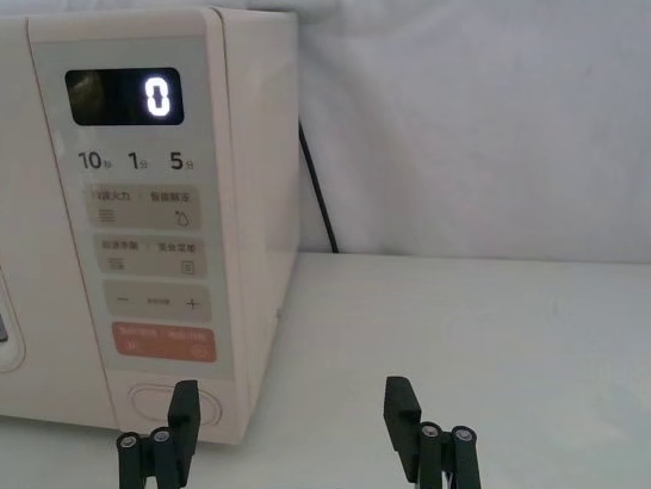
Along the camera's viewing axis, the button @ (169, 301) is 244 millimetres out.
